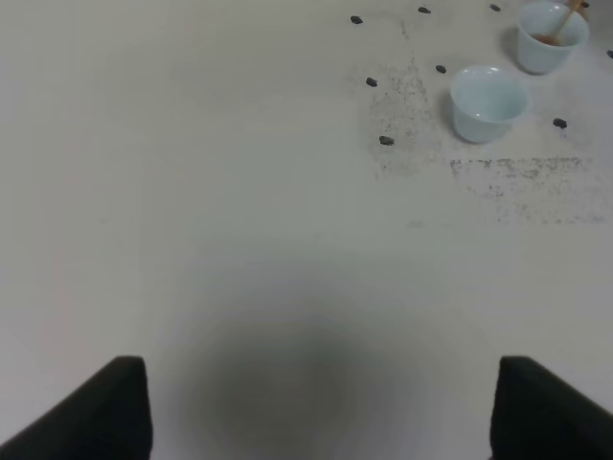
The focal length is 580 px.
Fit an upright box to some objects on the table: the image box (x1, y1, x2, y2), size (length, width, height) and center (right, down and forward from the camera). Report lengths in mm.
white cup: [451, 65, 529, 144]; [51, 48, 38]; [127, -86, 422] mm

